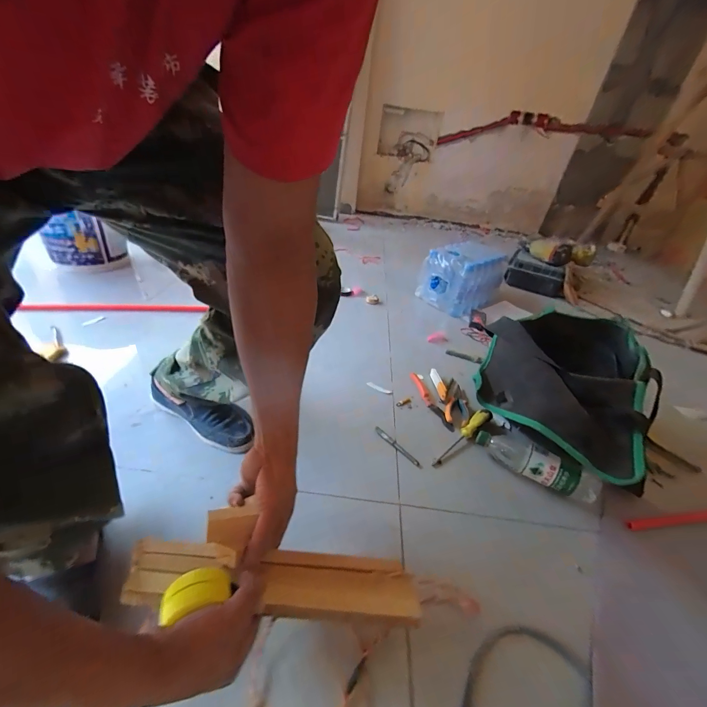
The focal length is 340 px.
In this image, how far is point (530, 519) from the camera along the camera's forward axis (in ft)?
2.066

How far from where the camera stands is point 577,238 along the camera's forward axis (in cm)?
241.3

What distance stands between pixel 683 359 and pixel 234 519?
5.053 ft

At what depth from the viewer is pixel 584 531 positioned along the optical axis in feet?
2.014

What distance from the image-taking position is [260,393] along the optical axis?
359mm

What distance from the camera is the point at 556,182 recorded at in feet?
7.612

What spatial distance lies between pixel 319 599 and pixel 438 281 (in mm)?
1157

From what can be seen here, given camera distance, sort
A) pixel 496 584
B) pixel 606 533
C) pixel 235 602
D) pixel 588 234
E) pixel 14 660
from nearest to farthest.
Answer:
pixel 14 660
pixel 235 602
pixel 496 584
pixel 606 533
pixel 588 234

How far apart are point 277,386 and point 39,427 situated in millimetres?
200

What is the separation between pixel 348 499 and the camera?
0.685 metres

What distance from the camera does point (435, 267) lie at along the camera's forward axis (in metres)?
1.317

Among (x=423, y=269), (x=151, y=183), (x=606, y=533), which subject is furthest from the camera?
(x=423, y=269)

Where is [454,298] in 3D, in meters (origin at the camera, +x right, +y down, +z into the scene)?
(0.376, -0.207, 1.300)

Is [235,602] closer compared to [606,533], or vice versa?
[235,602]

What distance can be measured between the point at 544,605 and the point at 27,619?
2.022 ft

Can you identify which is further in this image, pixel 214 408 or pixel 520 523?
pixel 214 408

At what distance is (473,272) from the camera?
4.161 feet

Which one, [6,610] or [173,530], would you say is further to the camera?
[173,530]

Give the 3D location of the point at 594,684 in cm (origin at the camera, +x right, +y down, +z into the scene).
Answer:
(30.4, 41.9, 42.8)

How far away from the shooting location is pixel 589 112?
2099 millimetres

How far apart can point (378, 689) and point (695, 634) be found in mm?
481

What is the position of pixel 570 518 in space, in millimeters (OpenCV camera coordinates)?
(401, 306, 633)

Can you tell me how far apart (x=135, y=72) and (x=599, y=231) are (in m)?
2.831
